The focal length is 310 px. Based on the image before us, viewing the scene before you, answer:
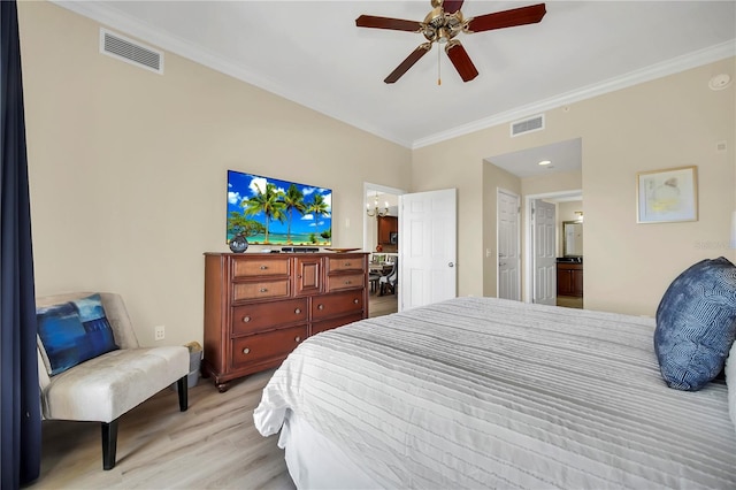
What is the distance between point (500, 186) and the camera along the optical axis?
4.68m

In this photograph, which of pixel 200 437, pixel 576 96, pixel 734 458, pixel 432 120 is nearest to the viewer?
pixel 734 458

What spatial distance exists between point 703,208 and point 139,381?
4557mm

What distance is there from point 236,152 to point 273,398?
2412mm

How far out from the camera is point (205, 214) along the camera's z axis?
9.06ft

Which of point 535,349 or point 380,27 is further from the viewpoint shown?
point 380,27

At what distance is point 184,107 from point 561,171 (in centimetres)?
515

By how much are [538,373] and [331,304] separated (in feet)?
7.47

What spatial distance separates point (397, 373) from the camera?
1.03 meters

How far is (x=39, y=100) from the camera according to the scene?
2014 millimetres

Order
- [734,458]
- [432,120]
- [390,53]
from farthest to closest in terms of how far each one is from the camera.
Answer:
1. [432,120]
2. [390,53]
3. [734,458]

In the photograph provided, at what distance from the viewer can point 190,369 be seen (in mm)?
2408

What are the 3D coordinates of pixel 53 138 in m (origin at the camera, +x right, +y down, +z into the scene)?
(-2.12, -0.72, 2.06)

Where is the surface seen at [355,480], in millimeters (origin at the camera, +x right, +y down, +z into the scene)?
(-43, 841, 1093)

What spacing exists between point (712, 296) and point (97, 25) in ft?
12.2

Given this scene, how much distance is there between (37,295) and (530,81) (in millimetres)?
4494

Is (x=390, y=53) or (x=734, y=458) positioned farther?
(x=390, y=53)

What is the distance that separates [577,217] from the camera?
23.7ft

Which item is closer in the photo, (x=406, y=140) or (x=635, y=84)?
(x=635, y=84)

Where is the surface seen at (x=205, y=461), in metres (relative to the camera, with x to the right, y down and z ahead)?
(-0.84, 1.12, 1.58)

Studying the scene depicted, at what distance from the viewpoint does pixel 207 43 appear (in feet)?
8.64

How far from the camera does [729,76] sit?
105 inches

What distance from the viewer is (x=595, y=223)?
131 inches
